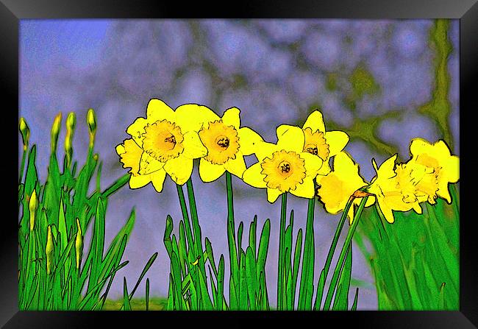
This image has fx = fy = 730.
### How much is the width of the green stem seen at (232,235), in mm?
10 millimetres

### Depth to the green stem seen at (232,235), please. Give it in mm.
950 millimetres

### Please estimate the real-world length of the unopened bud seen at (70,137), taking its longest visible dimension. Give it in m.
0.071 metres

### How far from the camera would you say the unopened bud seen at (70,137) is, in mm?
953 millimetres

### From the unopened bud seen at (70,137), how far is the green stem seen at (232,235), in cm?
24.6 centimetres

